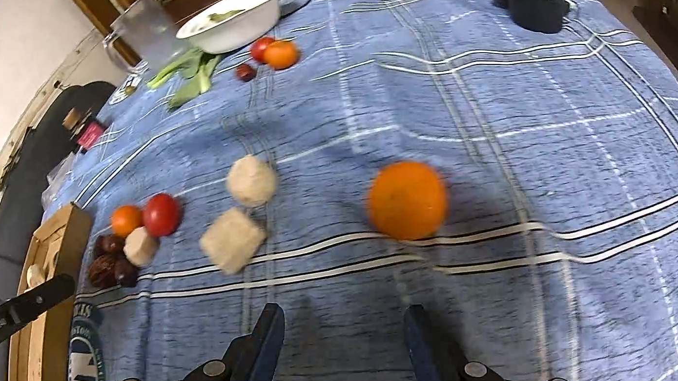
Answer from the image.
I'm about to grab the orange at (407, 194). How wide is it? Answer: 3.5 centimeters
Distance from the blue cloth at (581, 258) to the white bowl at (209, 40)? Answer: 39.6 centimeters
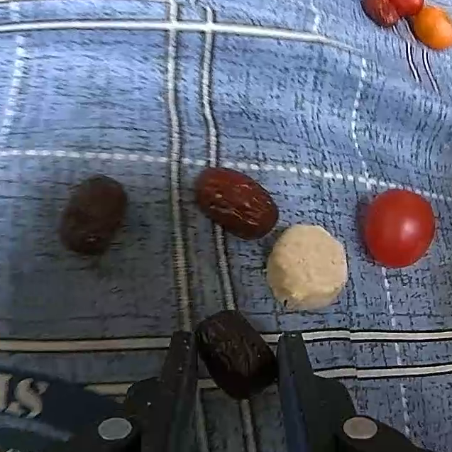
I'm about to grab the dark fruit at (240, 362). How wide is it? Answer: 1.8 centimeters
